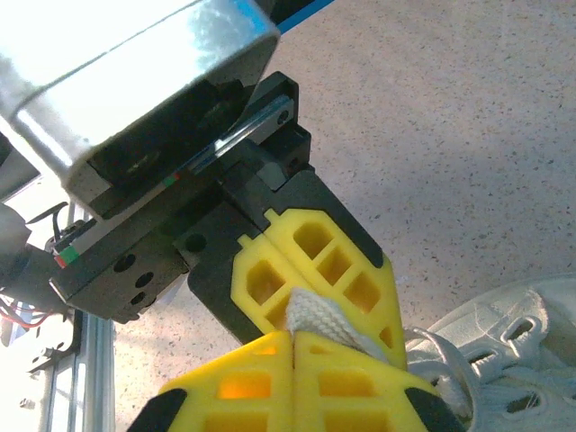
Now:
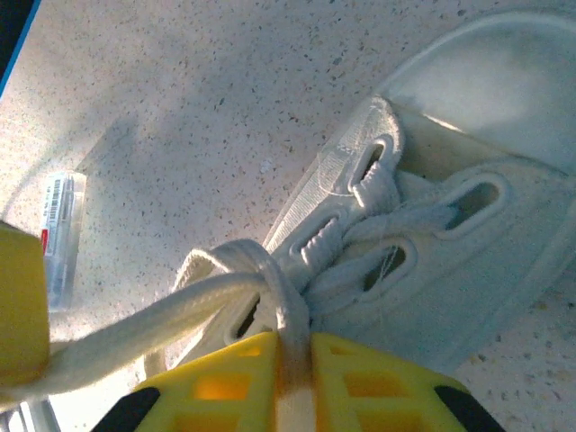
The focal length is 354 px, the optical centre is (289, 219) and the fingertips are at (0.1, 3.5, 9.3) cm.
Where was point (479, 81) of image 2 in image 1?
out of view
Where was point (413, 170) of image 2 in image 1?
[551, 348]
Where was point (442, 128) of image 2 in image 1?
out of view
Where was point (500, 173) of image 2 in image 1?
out of view
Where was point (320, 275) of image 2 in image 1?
[483, 385]
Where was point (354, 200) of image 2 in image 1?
[508, 349]
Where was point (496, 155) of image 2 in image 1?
out of view
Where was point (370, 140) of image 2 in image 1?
[521, 315]
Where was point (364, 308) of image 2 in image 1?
[506, 422]
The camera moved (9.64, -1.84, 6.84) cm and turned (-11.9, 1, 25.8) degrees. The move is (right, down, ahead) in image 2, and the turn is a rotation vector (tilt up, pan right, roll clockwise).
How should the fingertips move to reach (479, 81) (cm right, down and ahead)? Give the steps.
Same point in image 1: out of view, so can't triangulate
Depth by eye: about 10.5 cm
Right of the camera = (x - centre x) * depth / focal length = (479 - 289) * 10.5 / 354 = 5.6 cm
Down from the camera = (y - centre y) * depth / focal length = (81 - 219) * 10.5 / 354 = -4.1 cm
Offset = (right, down, depth) - fingertips = (5.6, -4.1, 10.5) - (0.1, 3.5, 9.3) = (5.5, -7.6, 1.2) cm
Is that point where the fingertips would close? no
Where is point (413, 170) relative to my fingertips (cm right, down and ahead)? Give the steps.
Same point in image 1: (551, 348)
Lens distortion: small
Corrected for the turn = (551, 348) rotated by (11.9, -1, -25.8) degrees = (550, 152)
Parallax in x = 550 - 413 = 137 px
Pixels from centre = 550 - 289 = 261 px
Depth = (focal length * move right - pixels from centre * move ahead) / parallax = (354 * 9.64 - 261 * 6.84) / 137 = (3412.56 - 1785.24) / 137 = 1627.32 / 137 = 11.9 cm
Right of the camera = (x - centre x) * depth / focal length = (413 - 289) * 11.9 / 354 = 4.2 cm
Down from the camera = (y - centre y) * depth / focal length = (170 - 219) * 11.9 / 354 = -1.6 cm
Offset = (right, down, depth) - fingertips = (4.2, -1.6, 11.9) - (0.1, 3.5, 9.3) = (4.1, -5.1, 2.6) cm
Is that point where the fingertips would close? no
